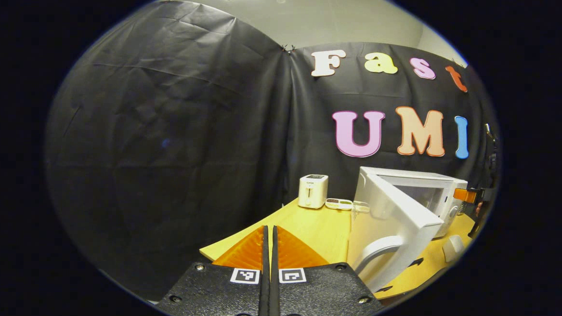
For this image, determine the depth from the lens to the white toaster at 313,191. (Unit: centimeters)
70.1 centimeters.
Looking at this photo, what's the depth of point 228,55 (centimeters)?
57.7 centimeters.
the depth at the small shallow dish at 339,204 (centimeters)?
72.5 centimeters.
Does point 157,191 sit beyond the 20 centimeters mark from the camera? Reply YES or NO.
YES.
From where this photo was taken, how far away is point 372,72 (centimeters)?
69.8 centimeters.
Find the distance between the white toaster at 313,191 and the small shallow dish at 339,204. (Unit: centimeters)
17.8 centimeters.
